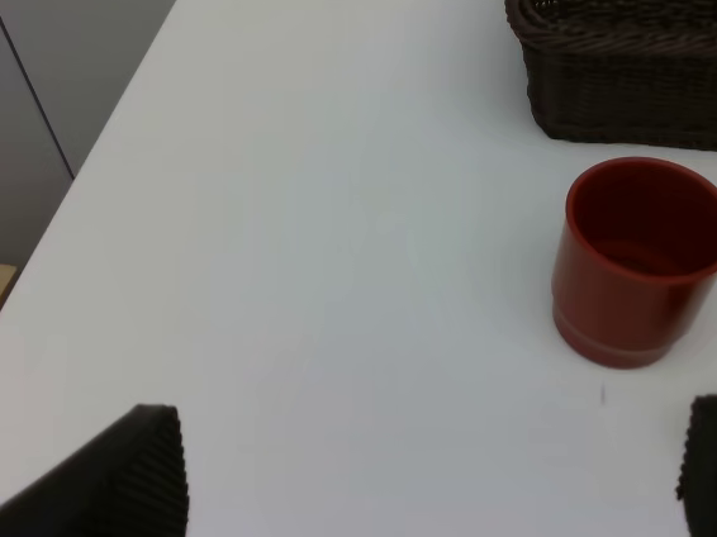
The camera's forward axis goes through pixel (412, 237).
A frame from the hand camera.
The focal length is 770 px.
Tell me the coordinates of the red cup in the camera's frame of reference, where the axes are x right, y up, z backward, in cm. [13.1, -0.1, -42.6]
